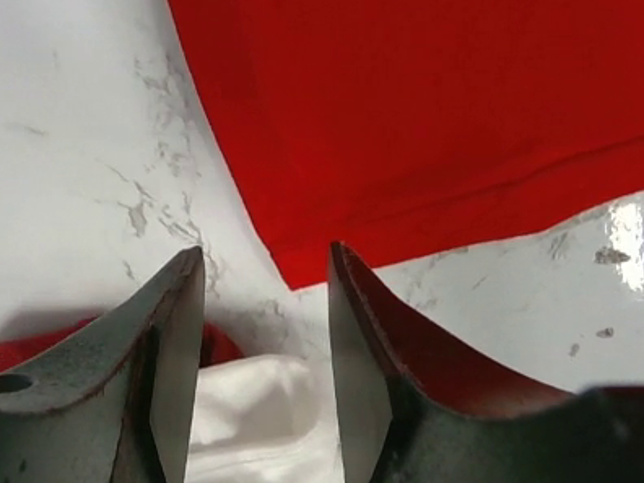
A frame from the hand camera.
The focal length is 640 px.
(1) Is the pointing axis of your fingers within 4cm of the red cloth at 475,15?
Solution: no
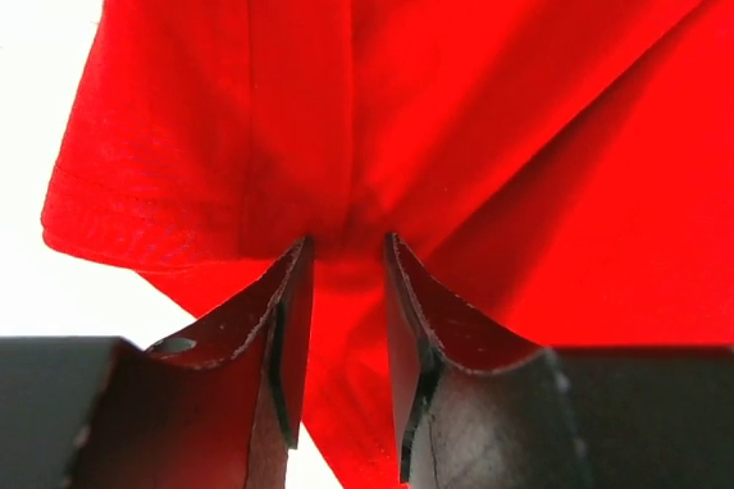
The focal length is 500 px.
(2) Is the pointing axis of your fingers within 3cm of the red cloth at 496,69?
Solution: no
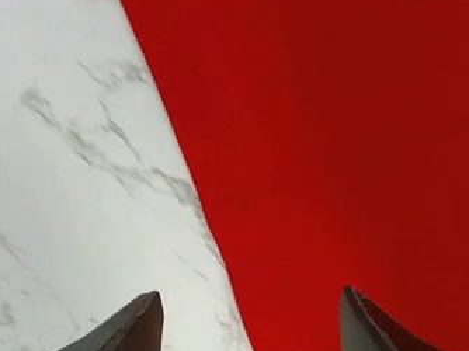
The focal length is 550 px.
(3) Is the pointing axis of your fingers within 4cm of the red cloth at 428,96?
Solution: no
